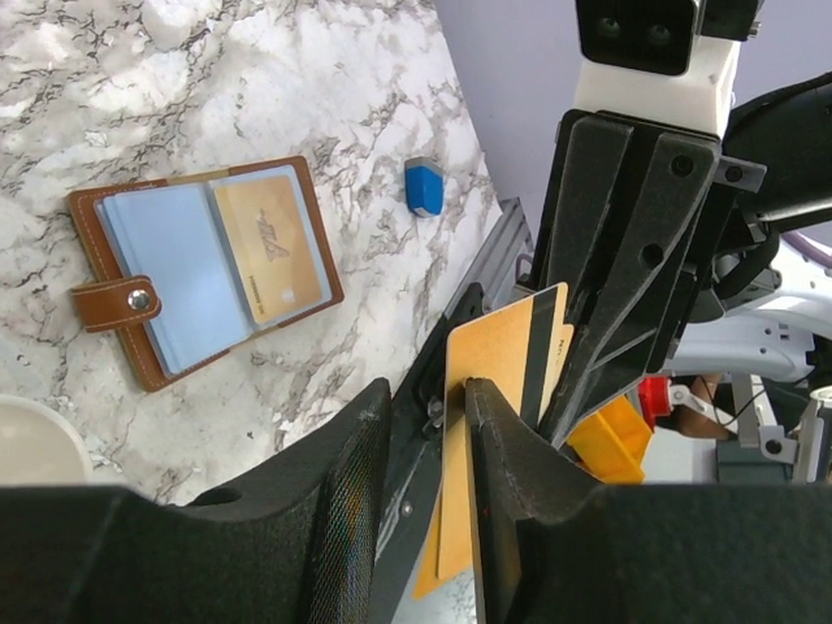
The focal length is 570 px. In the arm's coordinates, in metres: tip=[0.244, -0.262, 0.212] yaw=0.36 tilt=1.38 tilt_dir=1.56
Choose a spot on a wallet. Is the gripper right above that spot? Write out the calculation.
Wallet: at (207, 247)
Spot straight below the gripper: (19, 422)
Error right in the image ≈ 0.071 m
Error up in the image ≈ 0.105 m
Image right, in the arm's axes = (cos(yaw), sin(yaw)) = (cos(0.36), sin(0.36)) = (0.936, 0.352)
Image up, in the arm's axes = (-sin(yaw), cos(yaw)) = (-0.352, 0.936)
Move = error right · image right + error up · image up = 0.071 · (0.936, 0.352) + 0.105 · (-0.352, 0.936) = (0.029, 0.123) m
New position = tip + move = (0.244, -0.262) + (0.029, 0.123) = (0.273, -0.139) m
Length of the move = √(0.029² + 0.123²) = 0.126 m
Lined up (within 0.02 m)? 0.126 ≥ 0.02, so no
